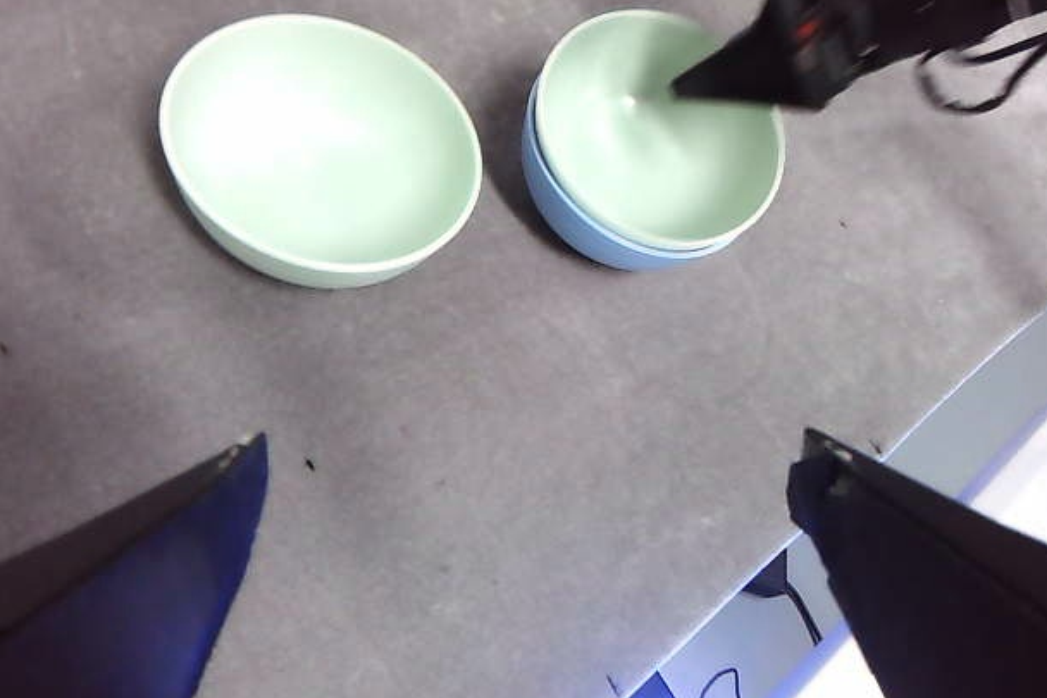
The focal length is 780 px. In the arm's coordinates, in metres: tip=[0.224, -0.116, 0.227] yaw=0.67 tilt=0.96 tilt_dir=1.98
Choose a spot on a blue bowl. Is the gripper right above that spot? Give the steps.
Blue bowl: at (600, 243)
Going straight down, the gripper lands at: (340, 668)
Error right in the image ≈ 0.102 m
Error up in the image ≈ 0.198 m
Image right, in the arm's axes = (cos(yaw), sin(yaw)) = (cos(0.67), sin(0.67)) = (0.784, 0.621)
Image up, in the arm's axes = (-sin(yaw), cos(yaw)) = (-0.621, 0.784)
Move = error right * image right + error up * image up = 0.102 * (0.784, 0.621) + 0.198 * (-0.621, 0.784) = (-0.043, 0.219) m
New position = tip + move = (0.224, -0.116) + (-0.043, 0.219) = (0.181, 0.103) m
Length of the move = sqrt((-0.043)^2 + 0.219^2) = 0.223 m
Lined up (within 0.02 m)? 0.223 >= 0.02, so no
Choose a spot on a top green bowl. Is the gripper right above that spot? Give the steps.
Top green bowl: at (677, 174)
Going straight down, the gripper lands at: (340, 668)
Error right in the image ≈ 0.158 m
Error up in the image ≈ 0.267 m
Image right, in the arm's axes = (cos(yaw), sin(yaw)) = (cos(0.67), sin(0.67)) = (0.784, 0.621)
Image up, in the arm's axes = (-sin(yaw), cos(yaw)) = (-0.621, 0.784)
Move = error right * image right + error up * image up = 0.158 * (0.784, 0.621) + 0.267 * (-0.621, 0.784) = (-0.042, 0.307) m
New position = tip + move = (0.224, -0.116) + (-0.042, 0.307) = (0.182, 0.191) m
Length of the move = sqrt((-0.042)^2 + 0.307^2) = 0.310 m
Lined up (within 0.02 m)? 0.310 >= 0.02, so no
